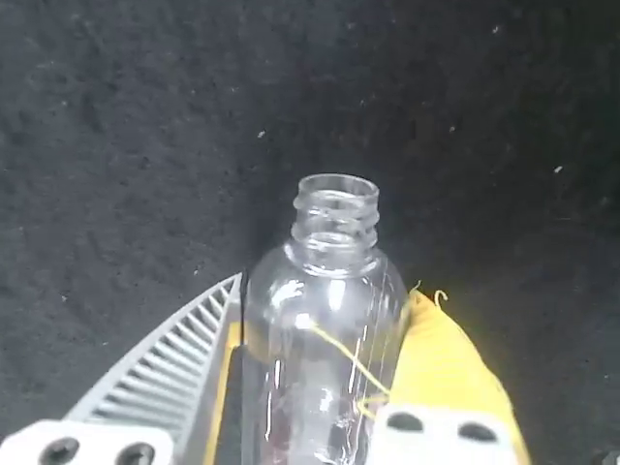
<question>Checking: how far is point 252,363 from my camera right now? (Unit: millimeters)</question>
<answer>The depth is 110 mm.</answer>
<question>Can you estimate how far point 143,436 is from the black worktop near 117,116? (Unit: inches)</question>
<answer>roughly 3.3 in</answer>
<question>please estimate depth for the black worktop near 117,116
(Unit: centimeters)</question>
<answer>It's roughly 12.0 cm from the lens.</answer>
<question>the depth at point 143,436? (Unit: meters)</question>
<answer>Looks like 0.071 m.</answer>
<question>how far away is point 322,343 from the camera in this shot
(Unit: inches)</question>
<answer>About 3.8 in from the camera.</answer>
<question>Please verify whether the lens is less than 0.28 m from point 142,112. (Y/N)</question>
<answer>Y</answer>
